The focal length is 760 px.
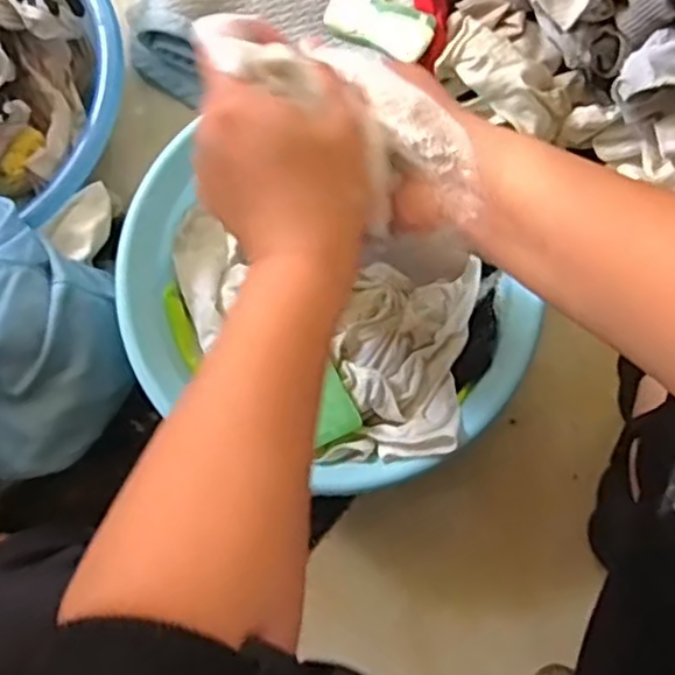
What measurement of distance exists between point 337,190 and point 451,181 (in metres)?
0.051

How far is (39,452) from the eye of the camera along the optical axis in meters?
0.645

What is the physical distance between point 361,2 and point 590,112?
252 millimetres

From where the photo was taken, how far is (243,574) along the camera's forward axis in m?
0.255

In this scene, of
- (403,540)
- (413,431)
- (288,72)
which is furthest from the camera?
(403,540)

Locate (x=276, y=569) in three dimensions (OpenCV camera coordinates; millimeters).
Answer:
(-19, 75, 266)

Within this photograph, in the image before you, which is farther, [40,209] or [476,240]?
[40,209]

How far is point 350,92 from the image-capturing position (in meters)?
0.322

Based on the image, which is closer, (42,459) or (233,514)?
(233,514)

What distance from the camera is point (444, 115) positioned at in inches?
12.56

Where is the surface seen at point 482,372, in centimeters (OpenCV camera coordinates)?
(12.0, 2.7, 63.5)

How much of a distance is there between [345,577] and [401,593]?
53mm

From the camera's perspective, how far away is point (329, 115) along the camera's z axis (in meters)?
0.310

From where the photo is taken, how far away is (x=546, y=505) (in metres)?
0.735

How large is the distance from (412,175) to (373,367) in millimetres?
317

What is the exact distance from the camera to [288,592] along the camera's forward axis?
0.271m

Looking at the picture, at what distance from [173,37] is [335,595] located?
0.550 metres

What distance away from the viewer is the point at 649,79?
2.119 ft

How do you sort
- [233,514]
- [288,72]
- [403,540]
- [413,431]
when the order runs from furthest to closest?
[403,540]
[413,431]
[288,72]
[233,514]

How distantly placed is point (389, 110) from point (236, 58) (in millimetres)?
70

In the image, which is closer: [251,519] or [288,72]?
[251,519]

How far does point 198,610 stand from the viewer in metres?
0.245

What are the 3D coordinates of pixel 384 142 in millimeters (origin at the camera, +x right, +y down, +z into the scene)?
(21, -85, 325)
